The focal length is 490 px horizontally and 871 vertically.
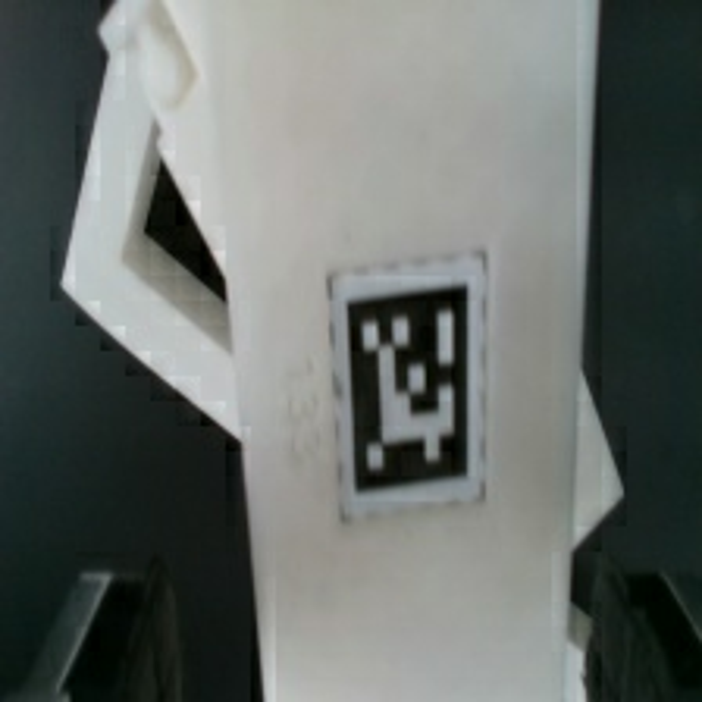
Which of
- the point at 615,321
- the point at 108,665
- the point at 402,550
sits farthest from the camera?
the point at 615,321

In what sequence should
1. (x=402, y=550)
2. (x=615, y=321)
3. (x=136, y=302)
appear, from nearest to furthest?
1. (x=402, y=550)
2. (x=136, y=302)
3. (x=615, y=321)

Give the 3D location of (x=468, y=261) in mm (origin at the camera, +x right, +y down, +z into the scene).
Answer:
(18, -7, 79)

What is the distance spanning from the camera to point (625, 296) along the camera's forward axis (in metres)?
0.259

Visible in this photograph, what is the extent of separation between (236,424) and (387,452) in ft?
0.529

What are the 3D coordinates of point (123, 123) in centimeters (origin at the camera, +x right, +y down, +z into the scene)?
(-9.6, -5.2, 20.7)

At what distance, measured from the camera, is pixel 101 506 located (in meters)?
0.263

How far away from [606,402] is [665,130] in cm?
8.3

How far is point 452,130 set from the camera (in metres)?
0.075

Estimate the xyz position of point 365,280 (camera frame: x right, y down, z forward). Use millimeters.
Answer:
(1, -6, 78)

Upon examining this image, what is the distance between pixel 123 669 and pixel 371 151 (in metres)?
0.054

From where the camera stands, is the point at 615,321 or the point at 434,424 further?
the point at 615,321

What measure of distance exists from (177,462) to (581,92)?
0.232 metres

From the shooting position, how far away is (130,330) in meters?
0.222

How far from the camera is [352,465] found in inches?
3.33

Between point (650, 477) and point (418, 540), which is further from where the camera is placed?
point (650, 477)

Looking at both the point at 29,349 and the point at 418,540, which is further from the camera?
the point at 29,349

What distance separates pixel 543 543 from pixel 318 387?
44 mm

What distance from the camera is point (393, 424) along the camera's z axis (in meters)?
0.084

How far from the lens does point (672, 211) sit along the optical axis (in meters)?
0.251

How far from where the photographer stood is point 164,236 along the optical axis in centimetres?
24.0

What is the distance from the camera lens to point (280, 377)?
0.265 ft
